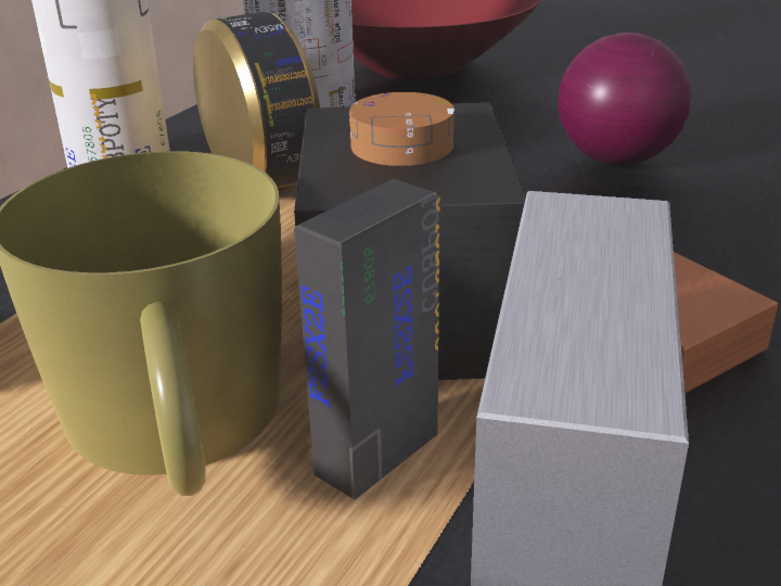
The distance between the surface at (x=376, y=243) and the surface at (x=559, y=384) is 74 mm.
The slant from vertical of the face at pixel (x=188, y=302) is 3°.
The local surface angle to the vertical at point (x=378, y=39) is 43°.
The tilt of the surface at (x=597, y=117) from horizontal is 90°.
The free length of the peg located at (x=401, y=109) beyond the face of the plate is 14 mm.
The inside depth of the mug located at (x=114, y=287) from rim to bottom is 71 mm.
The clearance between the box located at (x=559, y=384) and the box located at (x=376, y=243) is 23 mm.
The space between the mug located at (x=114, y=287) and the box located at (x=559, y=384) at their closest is 73 mm.
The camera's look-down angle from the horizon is 31°.
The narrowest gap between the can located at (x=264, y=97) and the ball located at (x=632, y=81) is 127 mm.
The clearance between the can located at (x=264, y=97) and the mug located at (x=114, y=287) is 100 mm.
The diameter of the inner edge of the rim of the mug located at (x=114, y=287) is 83 mm.
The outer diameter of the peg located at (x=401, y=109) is 37 mm.
